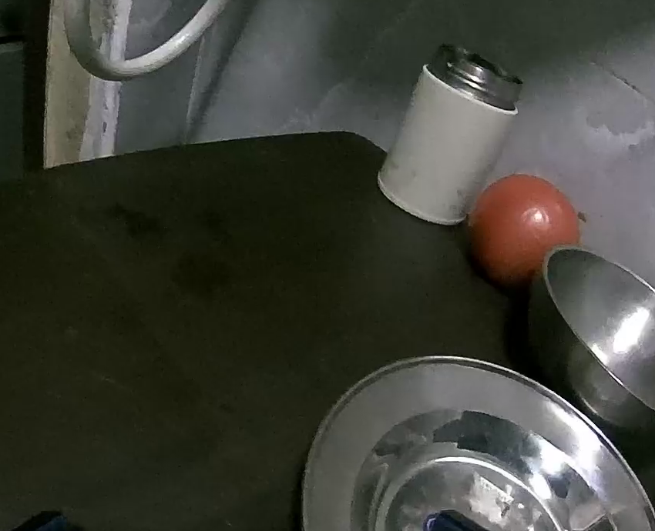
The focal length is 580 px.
The straight-line distance between the surface at [376, 479] and the surface at [260, 347] is eight centimetres.
Between the surface at [240, 23] and the surface at [374, 351], the one that comes first in depth is the surface at [374, 351].
The distance between the lens and the surface at [412, 519] is nineteen centimetres.
Comparing how far the surface at [376, 479] and the surface at [276, 273] are from the camera, the nearer is the surface at [376, 479].
The 3D distance between the surface at [412, 519] and the surface at [374, 351] comes to nine centimetres.
In this image, the depth of the surface at [260, 347] is roughly twenty-four centimetres.
